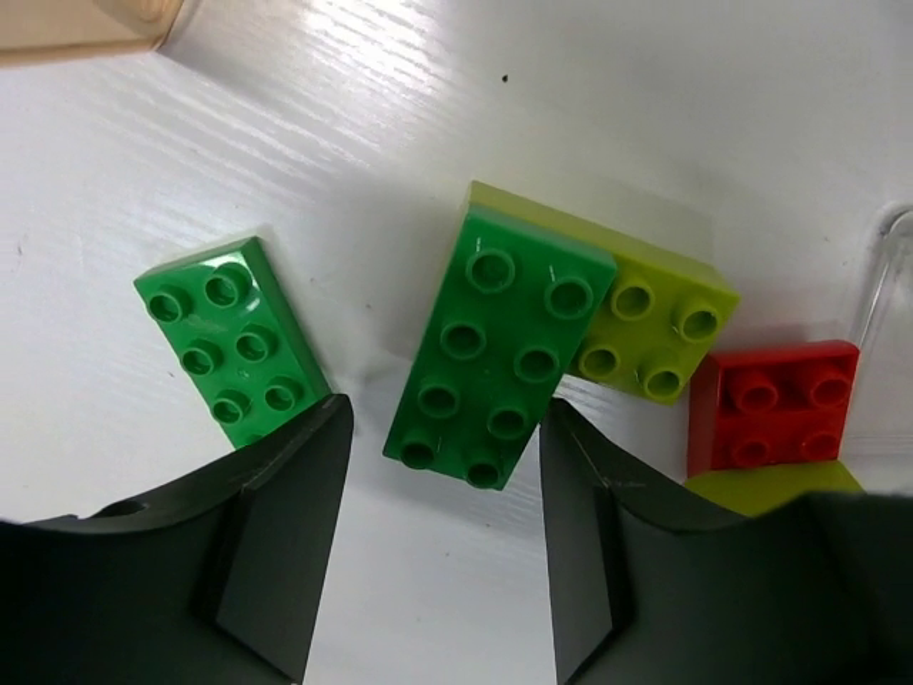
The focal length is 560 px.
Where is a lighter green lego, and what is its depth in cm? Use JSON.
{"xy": [228, 343], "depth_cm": 14.4}
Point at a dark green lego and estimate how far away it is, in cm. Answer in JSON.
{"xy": [485, 348], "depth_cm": 12.0}
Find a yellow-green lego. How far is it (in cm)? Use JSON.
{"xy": [664, 321], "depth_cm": 12.4}
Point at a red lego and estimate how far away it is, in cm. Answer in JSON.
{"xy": [769, 407], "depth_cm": 13.0}
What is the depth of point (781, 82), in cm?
11.8
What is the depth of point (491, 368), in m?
0.123
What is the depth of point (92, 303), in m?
0.152
